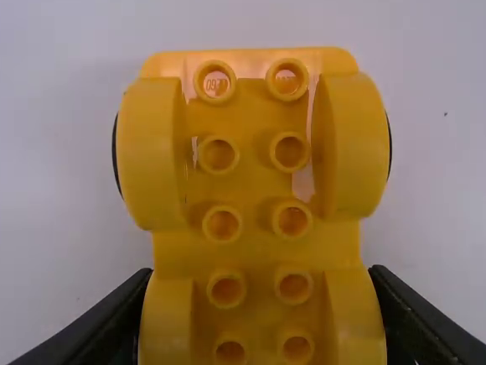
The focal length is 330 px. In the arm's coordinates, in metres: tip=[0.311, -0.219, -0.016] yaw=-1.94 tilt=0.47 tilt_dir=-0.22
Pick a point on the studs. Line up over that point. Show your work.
Studs: pixel (223, 225)
Spot straight below the gripper: (264, 285)
Error right in the picture ~ -0.007 m
Error up in the picture ~ 0.022 m
Picture right, in the arm's axes = (cos(yaw), sin(yaw)) = (cos(-1.94), sin(-1.94)) = (-0.361, -0.933)
Picture up, in the arm's axes = (-sin(yaw), cos(yaw)) = (0.933, -0.361)
Move = error right * picture right + error up * picture up = -0.007 * (-0.361, -0.933) + 0.022 * (0.933, -0.361) = (0.023, -0.001) m
Goal = tip + move = (0.311, -0.219) + (0.023, -0.001) = (0.334, -0.220) m
Distance to move = sqrt(0.023**2 + (-0.001)**2) = 0.023 m
Lined up before moving (within 0.02 m)? 0.023 >= 0.02, so no
